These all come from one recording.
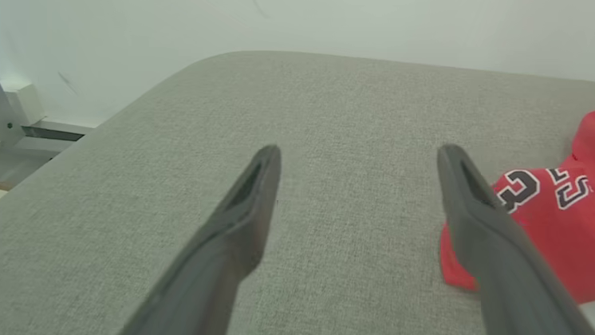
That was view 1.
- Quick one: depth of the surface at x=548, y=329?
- The surface at x=548, y=329 sits about 56 millimetres away.
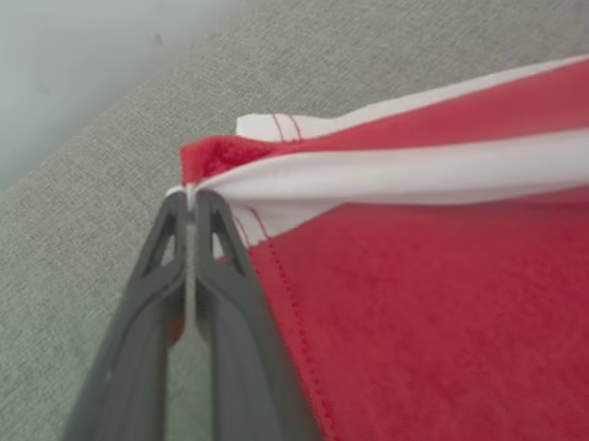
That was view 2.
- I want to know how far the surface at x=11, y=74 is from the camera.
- The surface at x=11, y=74 sits about 264 millimetres away.
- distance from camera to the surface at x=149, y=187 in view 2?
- Approximately 163 millimetres.
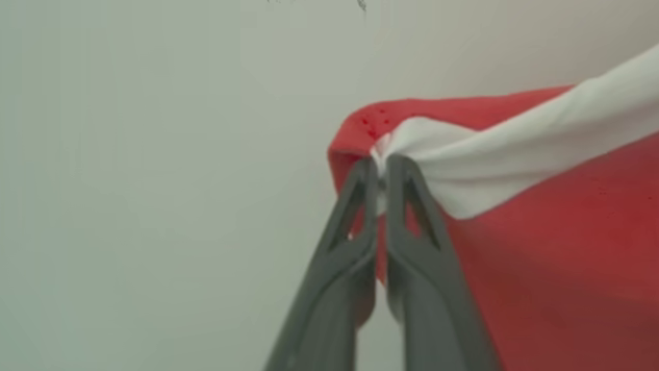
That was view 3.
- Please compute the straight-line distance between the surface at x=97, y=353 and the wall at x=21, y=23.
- ~199 millimetres
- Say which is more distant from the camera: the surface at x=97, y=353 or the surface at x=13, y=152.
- Looks like the surface at x=97, y=353.
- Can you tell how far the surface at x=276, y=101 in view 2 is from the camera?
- About 181 millimetres.
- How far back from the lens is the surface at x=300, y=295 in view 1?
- Maybe 220 millimetres.
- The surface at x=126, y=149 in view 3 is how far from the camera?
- Close to 287 millimetres.
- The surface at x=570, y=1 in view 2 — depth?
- Its depth is about 194 millimetres.
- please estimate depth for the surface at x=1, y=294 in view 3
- Close to 300 millimetres.
